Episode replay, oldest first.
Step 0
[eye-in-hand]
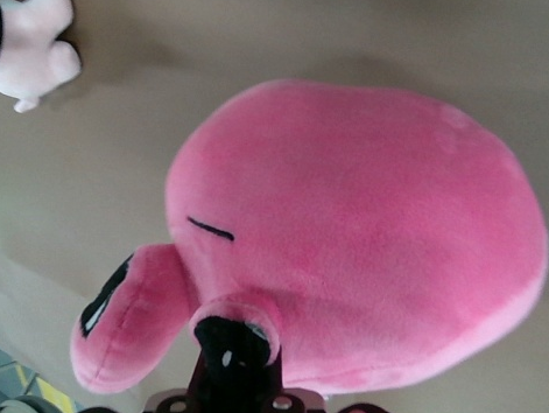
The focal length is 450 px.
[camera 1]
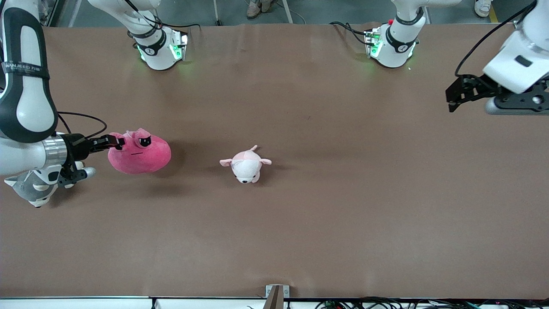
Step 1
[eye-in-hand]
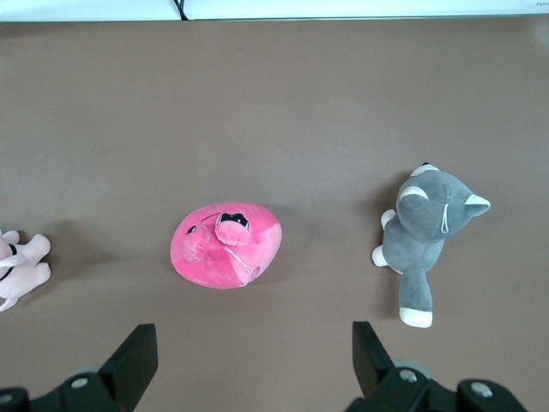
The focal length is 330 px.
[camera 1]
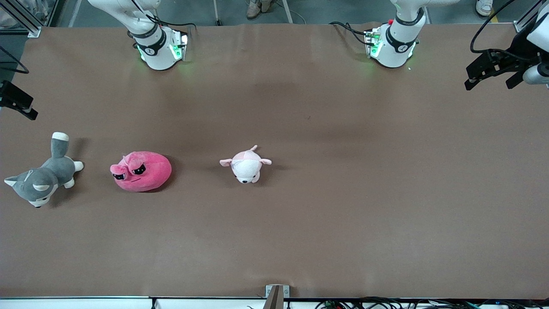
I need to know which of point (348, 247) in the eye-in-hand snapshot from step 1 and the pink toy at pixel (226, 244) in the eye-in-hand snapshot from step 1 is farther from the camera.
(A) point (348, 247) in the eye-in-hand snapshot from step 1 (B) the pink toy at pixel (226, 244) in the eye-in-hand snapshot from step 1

(A) point (348, 247) in the eye-in-hand snapshot from step 1

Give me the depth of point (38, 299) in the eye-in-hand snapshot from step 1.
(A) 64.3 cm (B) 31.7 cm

(A) 64.3 cm

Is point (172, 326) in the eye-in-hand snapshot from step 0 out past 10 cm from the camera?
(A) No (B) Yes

(B) Yes

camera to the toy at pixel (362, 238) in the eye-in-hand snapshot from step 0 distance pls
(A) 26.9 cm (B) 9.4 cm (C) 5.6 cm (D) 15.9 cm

(D) 15.9 cm

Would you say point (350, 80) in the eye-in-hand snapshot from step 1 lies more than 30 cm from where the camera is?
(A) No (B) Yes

(B) Yes

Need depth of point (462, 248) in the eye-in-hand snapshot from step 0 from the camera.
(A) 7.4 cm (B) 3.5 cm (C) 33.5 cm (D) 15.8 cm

(D) 15.8 cm

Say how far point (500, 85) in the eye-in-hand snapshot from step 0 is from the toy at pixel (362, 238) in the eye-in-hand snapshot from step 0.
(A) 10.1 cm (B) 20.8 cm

(B) 20.8 cm

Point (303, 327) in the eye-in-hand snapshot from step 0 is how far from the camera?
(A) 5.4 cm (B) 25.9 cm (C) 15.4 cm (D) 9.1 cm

(C) 15.4 cm

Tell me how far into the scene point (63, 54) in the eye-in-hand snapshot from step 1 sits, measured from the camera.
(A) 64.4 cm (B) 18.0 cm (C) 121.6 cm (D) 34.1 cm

(A) 64.4 cm

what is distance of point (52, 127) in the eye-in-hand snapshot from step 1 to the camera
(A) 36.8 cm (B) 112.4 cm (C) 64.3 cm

(C) 64.3 cm

